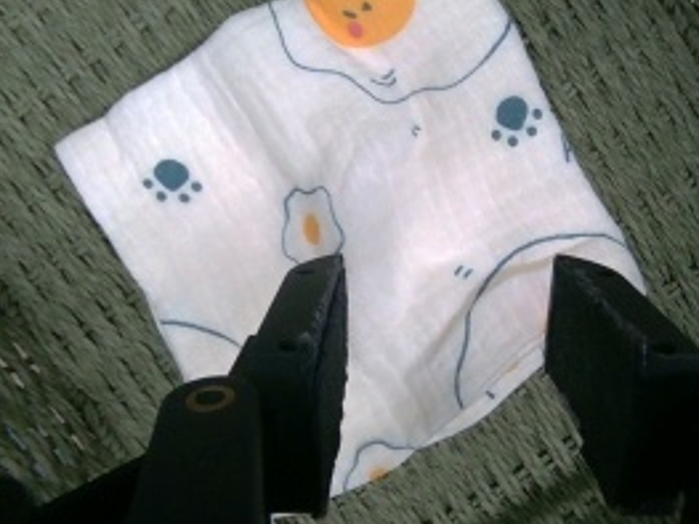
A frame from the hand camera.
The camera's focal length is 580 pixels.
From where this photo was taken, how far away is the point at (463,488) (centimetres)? 21.2
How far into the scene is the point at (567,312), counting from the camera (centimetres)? 9.5
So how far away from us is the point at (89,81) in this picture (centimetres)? 20.9
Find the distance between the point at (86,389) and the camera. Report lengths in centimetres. 22.4
